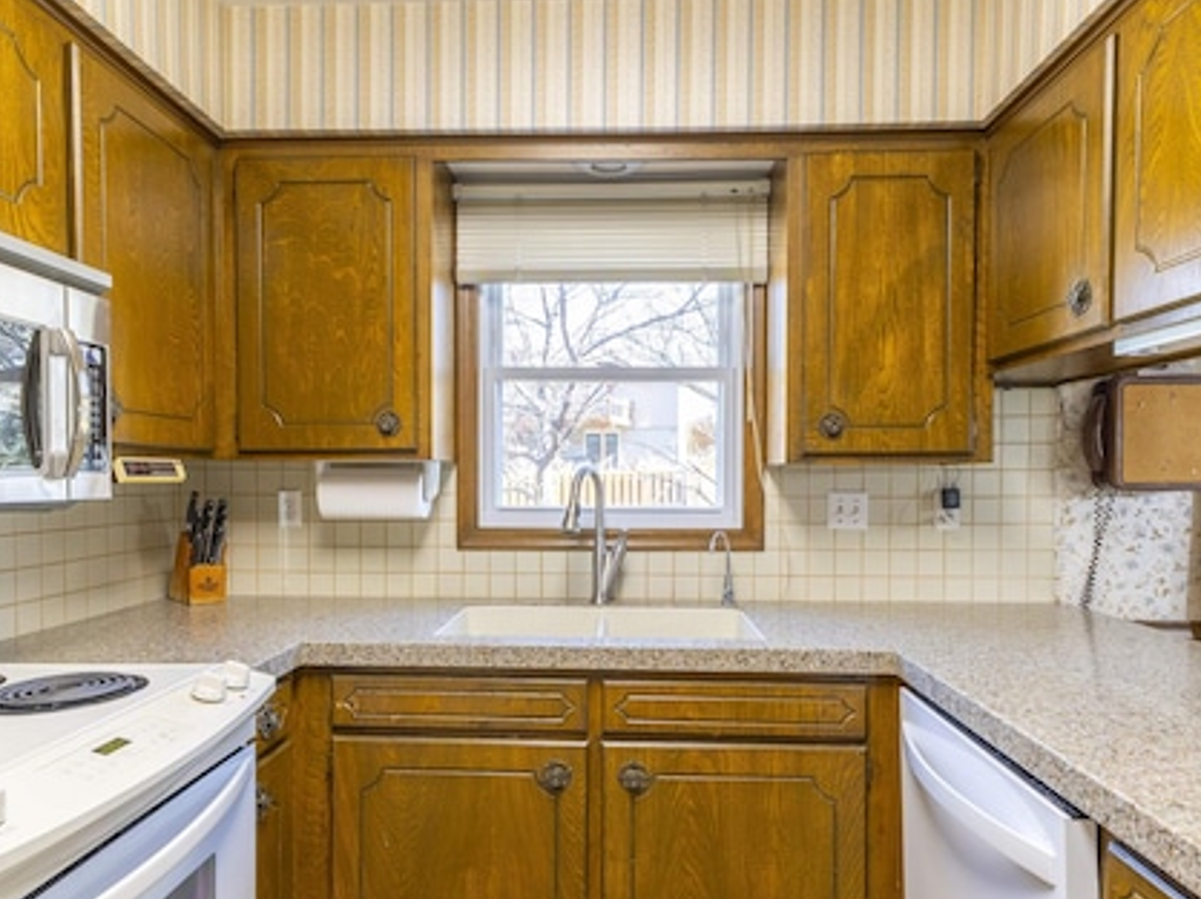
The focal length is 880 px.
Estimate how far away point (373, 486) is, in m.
2.283
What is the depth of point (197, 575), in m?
2.324
